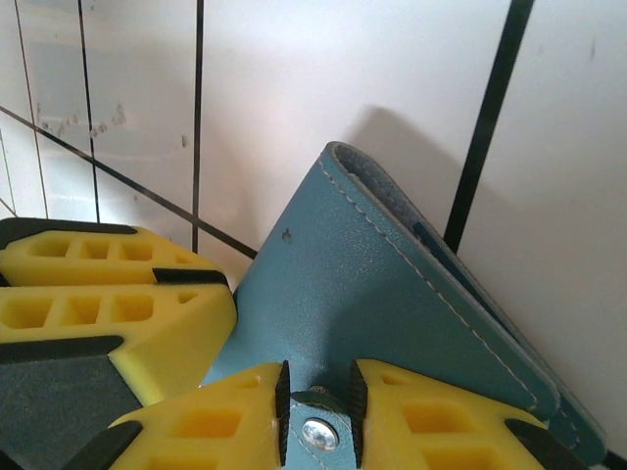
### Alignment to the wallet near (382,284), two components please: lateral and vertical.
Move 12 millimetres right and 28 millimetres up.

